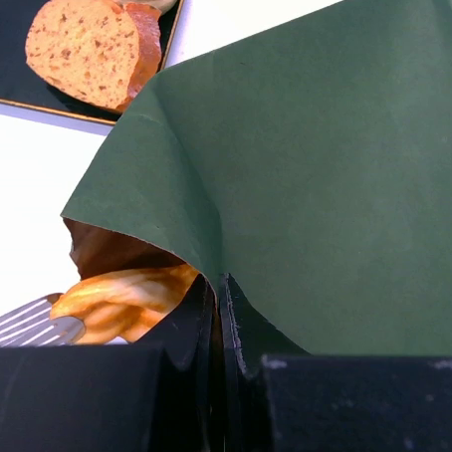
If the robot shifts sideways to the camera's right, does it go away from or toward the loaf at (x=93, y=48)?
away from
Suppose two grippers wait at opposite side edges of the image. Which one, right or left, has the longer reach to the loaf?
right
